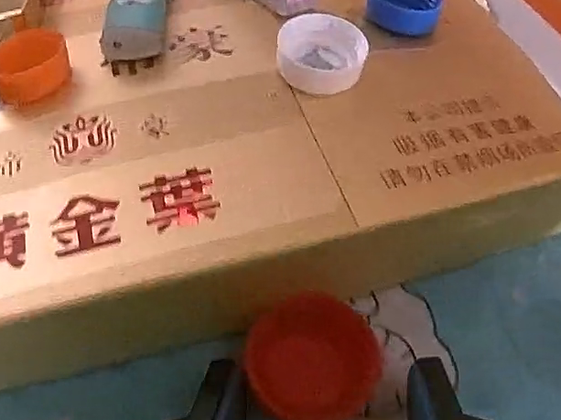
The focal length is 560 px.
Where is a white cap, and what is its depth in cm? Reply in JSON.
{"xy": [323, 55], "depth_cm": 18.7}
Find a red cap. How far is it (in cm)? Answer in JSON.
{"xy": [314, 361], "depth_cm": 12.3}
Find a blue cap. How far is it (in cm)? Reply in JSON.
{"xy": [403, 5], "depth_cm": 22.1}
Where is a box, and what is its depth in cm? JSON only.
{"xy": [190, 300], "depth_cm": 11.4}
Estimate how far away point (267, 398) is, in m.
0.114
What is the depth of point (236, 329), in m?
0.133
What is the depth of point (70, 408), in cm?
11.7
